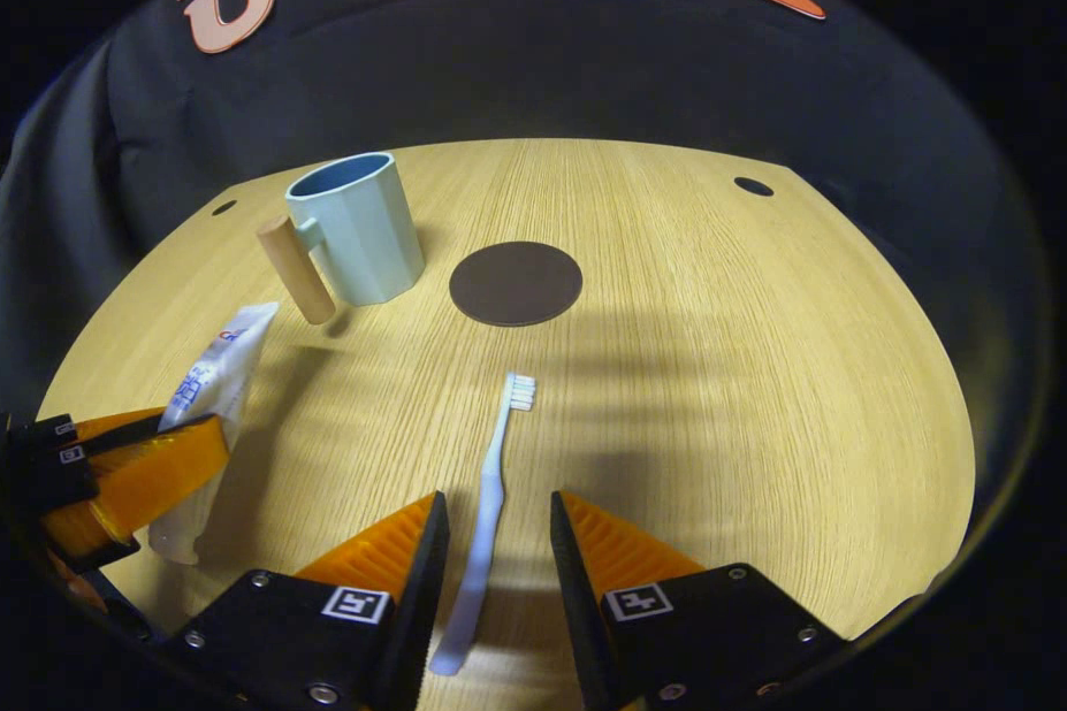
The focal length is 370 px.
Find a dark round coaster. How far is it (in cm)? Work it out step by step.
Position in the image: (517, 280)
Edges: (449, 284), (581, 284)
Size in pixels = 581 - 449 = 132 px
True size ≈ 9.2 cm
Distance from the camera = focal length × true size / size in pixels = 370 × 9.2 / 132 = 25.8 cm
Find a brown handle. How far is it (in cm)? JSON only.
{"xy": [287, 253], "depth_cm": 17.4}
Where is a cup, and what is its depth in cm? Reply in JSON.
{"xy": [348, 228], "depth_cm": 20.3}
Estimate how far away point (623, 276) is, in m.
0.244
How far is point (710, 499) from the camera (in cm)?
13.6
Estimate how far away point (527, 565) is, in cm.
13.1
